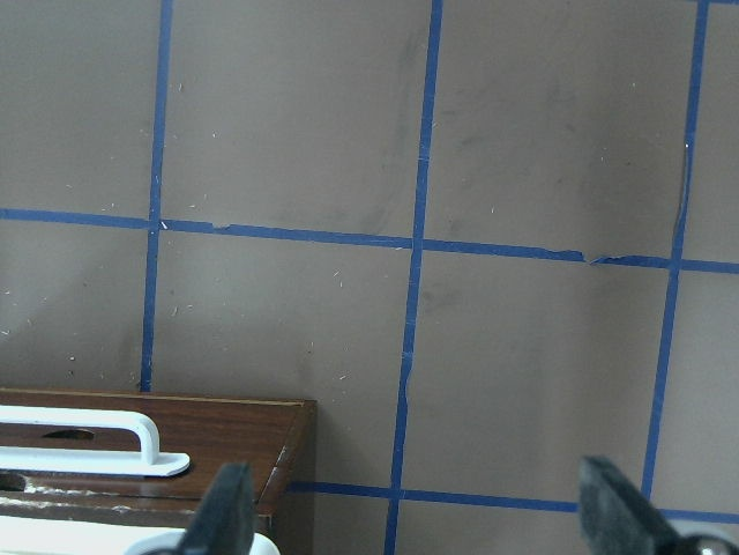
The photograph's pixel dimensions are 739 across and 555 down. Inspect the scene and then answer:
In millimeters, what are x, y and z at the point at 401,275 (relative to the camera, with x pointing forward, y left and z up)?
(499, -28, 3)

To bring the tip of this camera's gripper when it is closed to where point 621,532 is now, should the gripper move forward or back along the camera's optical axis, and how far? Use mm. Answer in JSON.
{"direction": "back", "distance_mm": 41}

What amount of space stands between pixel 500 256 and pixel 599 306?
0.105m

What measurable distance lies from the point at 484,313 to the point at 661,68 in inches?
10.71

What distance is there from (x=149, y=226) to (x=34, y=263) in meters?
0.116

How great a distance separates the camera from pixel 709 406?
1.660ft

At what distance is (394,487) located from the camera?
51.5cm

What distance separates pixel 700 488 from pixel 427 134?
426 millimetres

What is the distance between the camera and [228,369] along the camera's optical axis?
1.665 feet

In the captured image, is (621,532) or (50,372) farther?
(50,372)

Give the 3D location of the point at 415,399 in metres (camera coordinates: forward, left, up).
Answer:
(0.508, -0.042, -0.113)

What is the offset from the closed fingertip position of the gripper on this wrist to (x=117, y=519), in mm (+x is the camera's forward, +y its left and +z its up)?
(185, 176, -98)

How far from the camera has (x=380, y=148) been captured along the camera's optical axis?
1.608 feet

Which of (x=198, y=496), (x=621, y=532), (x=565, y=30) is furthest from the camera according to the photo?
(x=565, y=30)

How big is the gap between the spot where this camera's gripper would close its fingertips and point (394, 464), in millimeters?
372

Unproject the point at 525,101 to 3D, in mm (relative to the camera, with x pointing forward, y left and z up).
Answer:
(485, -140, 161)

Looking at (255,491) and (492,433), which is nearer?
(255,491)

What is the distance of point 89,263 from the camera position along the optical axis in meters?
0.501

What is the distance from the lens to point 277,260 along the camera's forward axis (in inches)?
19.65

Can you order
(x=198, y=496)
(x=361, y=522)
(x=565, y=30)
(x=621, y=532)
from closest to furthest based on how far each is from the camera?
(x=621, y=532)
(x=198, y=496)
(x=565, y=30)
(x=361, y=522)

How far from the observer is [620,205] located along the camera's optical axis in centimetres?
49.2

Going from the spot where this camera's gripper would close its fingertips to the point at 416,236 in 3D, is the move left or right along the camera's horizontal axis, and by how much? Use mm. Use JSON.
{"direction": "right", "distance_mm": 30}

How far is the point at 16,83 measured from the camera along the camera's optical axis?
489mm

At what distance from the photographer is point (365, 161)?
491 mm

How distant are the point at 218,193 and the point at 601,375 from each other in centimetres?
39.5

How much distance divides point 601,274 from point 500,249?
96mm

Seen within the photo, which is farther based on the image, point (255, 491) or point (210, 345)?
point (210, 345)
